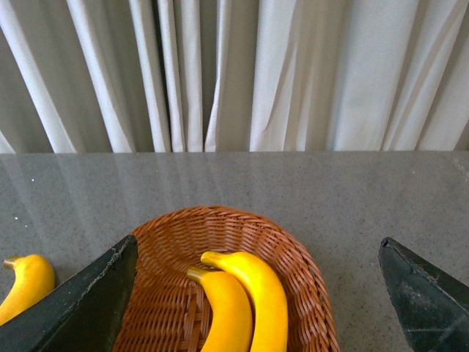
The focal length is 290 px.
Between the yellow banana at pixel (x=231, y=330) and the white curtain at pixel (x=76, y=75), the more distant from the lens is the white curtain.
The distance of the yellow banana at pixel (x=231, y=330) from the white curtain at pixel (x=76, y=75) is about 58 cm.
